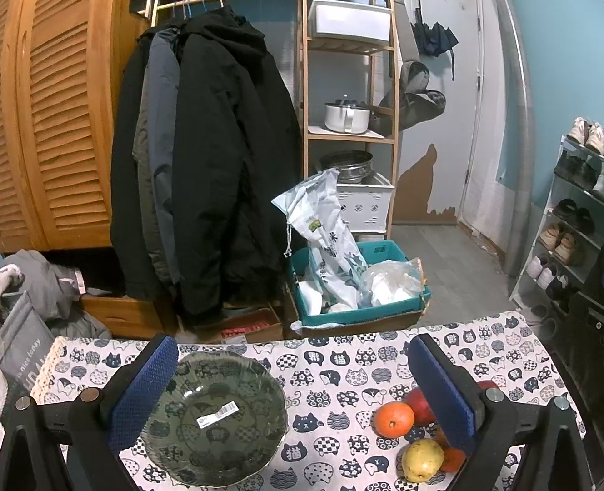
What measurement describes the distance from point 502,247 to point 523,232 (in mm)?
324

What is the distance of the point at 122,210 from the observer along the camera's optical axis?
1.894ft

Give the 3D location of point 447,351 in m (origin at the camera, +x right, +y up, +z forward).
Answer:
(0.313, -0.222, 0.506)

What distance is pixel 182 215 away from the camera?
1.829 ft

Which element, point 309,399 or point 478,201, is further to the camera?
point 478,201

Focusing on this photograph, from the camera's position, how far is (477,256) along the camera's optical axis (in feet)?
5.07

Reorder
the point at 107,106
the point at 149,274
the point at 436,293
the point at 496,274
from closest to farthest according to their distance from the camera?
the point at 107,106 → the point at 149,274 → the point at 436,293 → the point at 496,274

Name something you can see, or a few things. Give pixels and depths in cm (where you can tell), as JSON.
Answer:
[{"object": "pear", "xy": [423, 460], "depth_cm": 27.3}, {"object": "cat-print tablecloth", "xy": [329, 373], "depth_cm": 46.3}, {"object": "green glass bowl", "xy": [213, 415]}]

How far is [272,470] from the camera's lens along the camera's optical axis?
0.31 m

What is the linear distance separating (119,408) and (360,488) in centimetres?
39.3

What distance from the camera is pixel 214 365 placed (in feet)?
1.53

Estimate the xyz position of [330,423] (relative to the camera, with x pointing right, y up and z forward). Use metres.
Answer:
(0.047, -0.278, 0.372)

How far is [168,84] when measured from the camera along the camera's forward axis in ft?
1.64

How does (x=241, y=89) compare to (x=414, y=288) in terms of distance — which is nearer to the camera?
(x=241, y=89)

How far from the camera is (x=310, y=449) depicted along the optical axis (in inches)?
13.00

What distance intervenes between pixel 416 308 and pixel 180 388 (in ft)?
1.95

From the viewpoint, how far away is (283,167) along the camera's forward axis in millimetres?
703

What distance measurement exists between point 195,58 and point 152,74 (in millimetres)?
112
